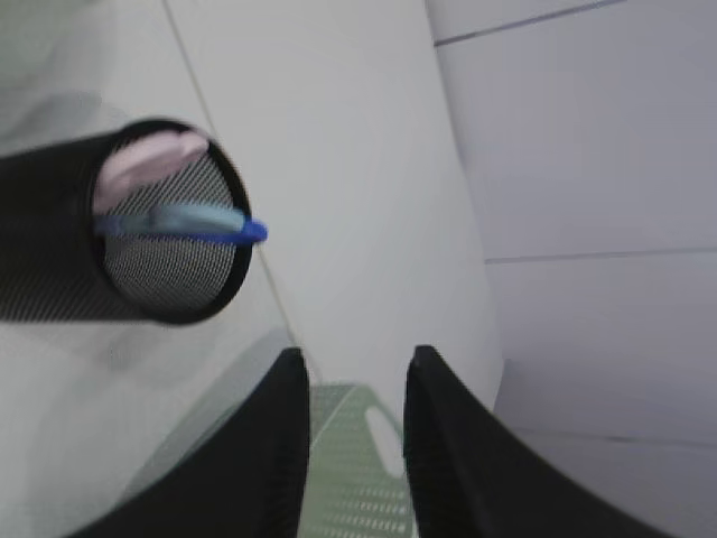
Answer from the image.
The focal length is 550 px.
The real-world distance between pixel (525, 194) and pixel (446, 259) is approximately 9.9in.
From the lens, pixel (115, 385) is about 11.6in away.
Of pixel (525, 194) and pixel (468, 435), the camera is farther from pixel (525, 194).
